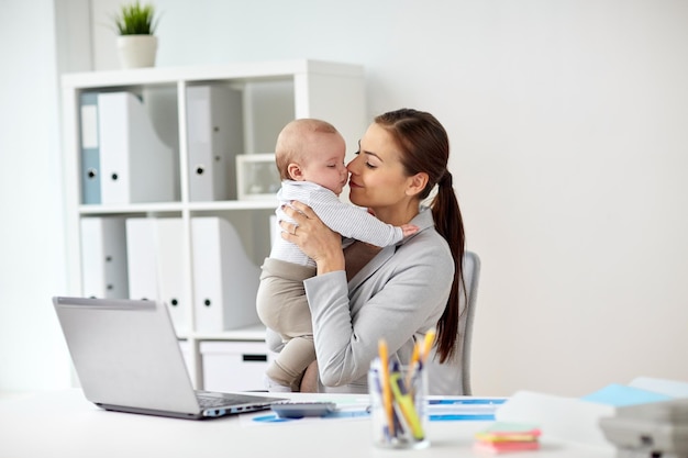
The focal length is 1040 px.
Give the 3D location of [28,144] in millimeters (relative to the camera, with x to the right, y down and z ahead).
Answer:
(-1221, -327, 4020)

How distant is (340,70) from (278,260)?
1.25 meters

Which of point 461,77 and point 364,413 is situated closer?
point 364,413

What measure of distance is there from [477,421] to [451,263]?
656 millimetres

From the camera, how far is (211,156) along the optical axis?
3523 millimetres

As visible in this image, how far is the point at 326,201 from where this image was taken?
7.86ft

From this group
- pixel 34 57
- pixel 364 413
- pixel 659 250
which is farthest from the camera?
pixel 34 57

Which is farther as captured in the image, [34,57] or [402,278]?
[34,57]

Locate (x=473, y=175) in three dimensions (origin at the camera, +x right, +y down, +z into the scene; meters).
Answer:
(0.44, -0.18, 3.55)

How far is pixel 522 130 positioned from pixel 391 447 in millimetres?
2157

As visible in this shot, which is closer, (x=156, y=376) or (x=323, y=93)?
(x=156, y=376)

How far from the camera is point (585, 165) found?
11.3 feet

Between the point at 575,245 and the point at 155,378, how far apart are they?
2009 mm

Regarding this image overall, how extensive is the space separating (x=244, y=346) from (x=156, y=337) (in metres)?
1.74

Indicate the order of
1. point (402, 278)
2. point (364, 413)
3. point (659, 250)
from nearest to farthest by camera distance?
point (364, 413) → point (402, 278) → point (659, 250)

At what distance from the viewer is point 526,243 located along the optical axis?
3.52 metres

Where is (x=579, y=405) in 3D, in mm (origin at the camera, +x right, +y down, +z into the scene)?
(341, 256, 1502)

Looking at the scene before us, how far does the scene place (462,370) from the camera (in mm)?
2459

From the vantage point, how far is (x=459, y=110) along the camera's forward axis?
3555 mm

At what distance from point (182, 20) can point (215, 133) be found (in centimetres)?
62

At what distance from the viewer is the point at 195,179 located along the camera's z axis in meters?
3.54

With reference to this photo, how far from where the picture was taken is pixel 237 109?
370 centimetres

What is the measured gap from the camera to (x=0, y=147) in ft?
13.4
